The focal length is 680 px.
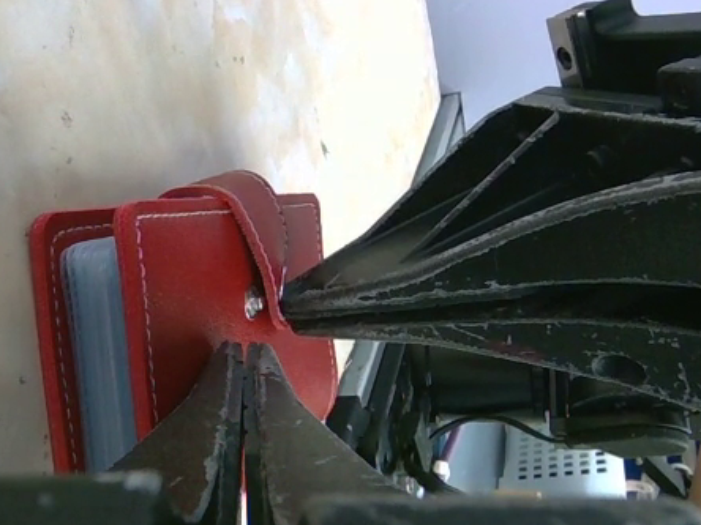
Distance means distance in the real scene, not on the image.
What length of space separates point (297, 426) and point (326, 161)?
20.0 centimetres

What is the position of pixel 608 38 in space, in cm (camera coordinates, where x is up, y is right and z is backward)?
(5.2, 5.8, -16.8)

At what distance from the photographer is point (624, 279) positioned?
0.13 m

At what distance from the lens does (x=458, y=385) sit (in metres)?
0.36

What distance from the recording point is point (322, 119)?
28.4 cm

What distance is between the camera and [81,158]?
136 millimetres

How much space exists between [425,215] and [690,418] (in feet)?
0.66

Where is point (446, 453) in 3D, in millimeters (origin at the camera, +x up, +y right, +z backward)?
(-118, 57, -435)

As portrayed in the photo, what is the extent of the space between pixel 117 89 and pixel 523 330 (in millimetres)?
103

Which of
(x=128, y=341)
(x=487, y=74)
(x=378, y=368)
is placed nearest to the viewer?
(x=128, y=341)

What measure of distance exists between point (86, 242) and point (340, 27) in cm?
22.0

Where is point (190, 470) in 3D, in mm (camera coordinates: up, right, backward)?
(-24, -19, -77)

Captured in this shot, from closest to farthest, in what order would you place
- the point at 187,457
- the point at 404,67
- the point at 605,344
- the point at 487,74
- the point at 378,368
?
the point at 187,457, the point at 605,344, the point at 378,368, the point at 404,67, the point at 487,74

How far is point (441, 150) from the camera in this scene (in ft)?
1.74

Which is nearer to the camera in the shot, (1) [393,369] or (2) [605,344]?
(2) [605,344]

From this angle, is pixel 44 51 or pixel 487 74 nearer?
pixel 44 51

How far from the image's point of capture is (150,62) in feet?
0.54

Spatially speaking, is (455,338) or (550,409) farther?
(550,409)

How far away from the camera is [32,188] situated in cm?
12.2

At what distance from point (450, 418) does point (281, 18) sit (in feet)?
0.72

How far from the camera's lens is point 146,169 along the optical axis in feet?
0.52

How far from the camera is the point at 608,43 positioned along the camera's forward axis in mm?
169

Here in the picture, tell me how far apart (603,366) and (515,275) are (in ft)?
0.08
